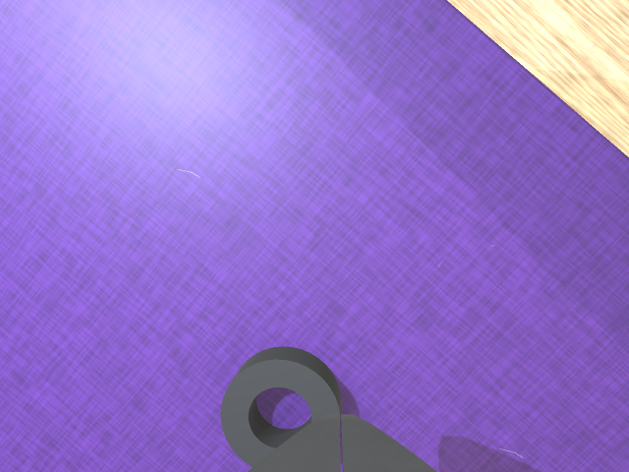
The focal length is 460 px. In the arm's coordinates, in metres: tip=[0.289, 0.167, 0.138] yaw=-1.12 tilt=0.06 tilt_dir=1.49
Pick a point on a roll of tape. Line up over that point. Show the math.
Roll of tape: pixel (265, 375)
Spot straight below the gripper: (345, 334)
Offset right in the image ≈ -0.038 m
Offset up in the image ≈ -0.015 m
Image right, in the arm's axes = (cos(yaw), sin(yaw)) = (cos(-1.12), sin(-1.12)) = (0.436, -0.900)
Image up, in the arm's axes = (-sin(yaw), cos(yaw)) = (0.900, 0.436)
Move = offset right × image right + offset up × image up = -0.038 × (0.436, -0.900) + (-0.015) × (0.900, 0.436) = (-0.030, 0.028) m
Target = tip + move = (0.289, 0.167) + (-0.030, 0.028) = (0.259, 0.195) m
Length of the move = √((-0.030)² + 0.028²) = 0.041 m
Lined up before the move (within 0.02 m)? 0.041 ≥ 0.02, so no
